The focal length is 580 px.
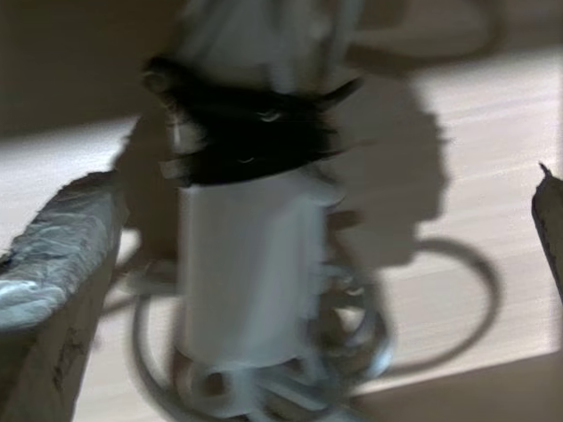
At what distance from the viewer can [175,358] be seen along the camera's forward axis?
0.747 ft

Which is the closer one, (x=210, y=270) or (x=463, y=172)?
(x=210, y=270)

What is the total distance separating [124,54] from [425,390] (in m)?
0.183

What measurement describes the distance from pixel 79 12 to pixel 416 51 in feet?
0.367

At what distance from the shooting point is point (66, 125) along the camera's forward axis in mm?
189

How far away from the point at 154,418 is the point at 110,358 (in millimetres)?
35

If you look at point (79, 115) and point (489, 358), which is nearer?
point (79, 115)

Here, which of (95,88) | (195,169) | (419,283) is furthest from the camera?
(419,283)

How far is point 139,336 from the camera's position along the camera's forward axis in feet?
0.729

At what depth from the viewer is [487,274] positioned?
241 mm

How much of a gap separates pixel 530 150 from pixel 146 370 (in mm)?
172

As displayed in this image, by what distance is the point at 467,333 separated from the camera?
0.815ft

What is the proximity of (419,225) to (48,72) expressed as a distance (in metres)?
0.144

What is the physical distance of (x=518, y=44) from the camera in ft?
0.674

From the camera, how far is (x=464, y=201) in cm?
22.6

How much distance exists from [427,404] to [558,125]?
0.411 feet

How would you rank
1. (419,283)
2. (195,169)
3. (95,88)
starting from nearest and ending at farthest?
(195,169), (95,88), (419,283)

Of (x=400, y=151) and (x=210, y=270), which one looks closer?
(x=210, y=270)

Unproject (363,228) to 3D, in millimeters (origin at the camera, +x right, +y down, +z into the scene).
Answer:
(31, 7, 222)

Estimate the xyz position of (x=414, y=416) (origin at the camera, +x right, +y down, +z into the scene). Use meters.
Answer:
(0.055, 0.086, 0.239)

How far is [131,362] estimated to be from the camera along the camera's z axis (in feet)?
0.748

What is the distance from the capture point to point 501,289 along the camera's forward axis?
245 mm

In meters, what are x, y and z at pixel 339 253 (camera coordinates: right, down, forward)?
(0.022, 0.016, 0.225)
